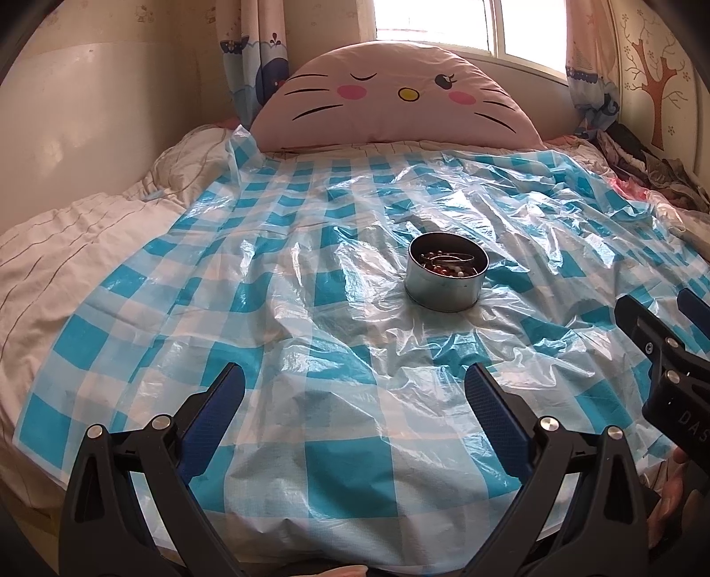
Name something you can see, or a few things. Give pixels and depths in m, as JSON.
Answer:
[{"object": "round metal tin", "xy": [447, 284], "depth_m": 0.274}, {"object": "pink cat-face cushion", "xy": [390, 93], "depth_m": 0.757}, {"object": "blue-and-white checked plastic sheet", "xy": [311, 275], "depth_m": 0.334}]

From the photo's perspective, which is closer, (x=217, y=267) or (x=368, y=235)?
(x=217, y=267)

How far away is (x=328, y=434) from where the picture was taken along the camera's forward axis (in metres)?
0.161

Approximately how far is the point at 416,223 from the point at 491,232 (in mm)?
124

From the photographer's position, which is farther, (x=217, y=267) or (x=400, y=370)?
(x=217, y=267)

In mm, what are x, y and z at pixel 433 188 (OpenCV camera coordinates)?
(182, -226, 570)

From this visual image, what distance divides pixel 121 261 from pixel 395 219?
17.26 inches

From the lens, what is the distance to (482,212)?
1.411 ft

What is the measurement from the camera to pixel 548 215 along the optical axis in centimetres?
42.0

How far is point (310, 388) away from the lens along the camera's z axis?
188 millimetres

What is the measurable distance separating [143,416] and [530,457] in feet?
0.834

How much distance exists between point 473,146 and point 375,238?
2.277 feet

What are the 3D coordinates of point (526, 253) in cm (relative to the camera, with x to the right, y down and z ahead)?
(24.4, -5.0, 32.6)

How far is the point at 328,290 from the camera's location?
0.311m

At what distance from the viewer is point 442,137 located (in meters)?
0.810

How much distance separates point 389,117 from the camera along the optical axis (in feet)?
2.638

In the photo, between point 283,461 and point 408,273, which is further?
point 408,273

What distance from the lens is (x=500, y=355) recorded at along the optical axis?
0.229m
